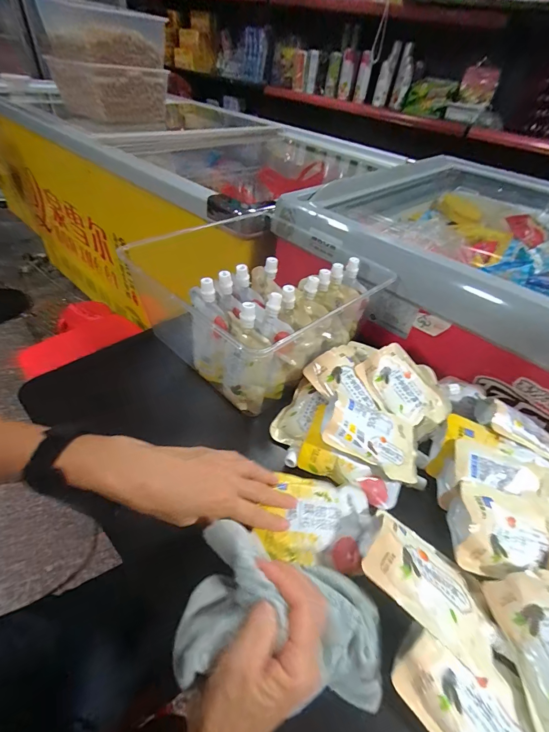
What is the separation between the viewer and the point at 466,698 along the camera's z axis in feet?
0.849

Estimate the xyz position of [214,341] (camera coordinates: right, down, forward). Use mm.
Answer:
(-80, -33, 448)

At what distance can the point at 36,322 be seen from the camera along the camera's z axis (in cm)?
129.9

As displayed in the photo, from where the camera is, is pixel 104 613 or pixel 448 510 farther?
pixel 104 613

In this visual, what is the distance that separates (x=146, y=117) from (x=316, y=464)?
4.499 ft

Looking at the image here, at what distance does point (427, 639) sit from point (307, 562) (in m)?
0.112

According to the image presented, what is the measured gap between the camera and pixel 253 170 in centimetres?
151.3

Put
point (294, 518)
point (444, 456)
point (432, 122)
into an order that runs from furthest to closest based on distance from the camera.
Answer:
point (432, 122) → point (444, 456) → point (294, 518)

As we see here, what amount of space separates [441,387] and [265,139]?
1403 millimetres

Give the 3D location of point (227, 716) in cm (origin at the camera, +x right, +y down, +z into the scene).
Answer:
(-2.9, 22.0, 21.0)

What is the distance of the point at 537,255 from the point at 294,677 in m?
0.897

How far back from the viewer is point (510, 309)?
0.488m

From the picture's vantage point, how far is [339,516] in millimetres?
355

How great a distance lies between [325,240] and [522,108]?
149.7 cm

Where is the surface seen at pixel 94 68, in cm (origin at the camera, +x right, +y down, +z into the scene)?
(-49.5, -82.0, 92.2)

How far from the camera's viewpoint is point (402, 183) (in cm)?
88.5

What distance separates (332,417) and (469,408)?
235mm

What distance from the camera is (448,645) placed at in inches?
10.76

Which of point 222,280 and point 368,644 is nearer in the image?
point 368,644

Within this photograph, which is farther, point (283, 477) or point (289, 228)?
point (289, 228)

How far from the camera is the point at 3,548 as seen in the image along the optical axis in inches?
36.49

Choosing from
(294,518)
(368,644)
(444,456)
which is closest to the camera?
(368,644)

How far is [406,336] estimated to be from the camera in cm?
57.3
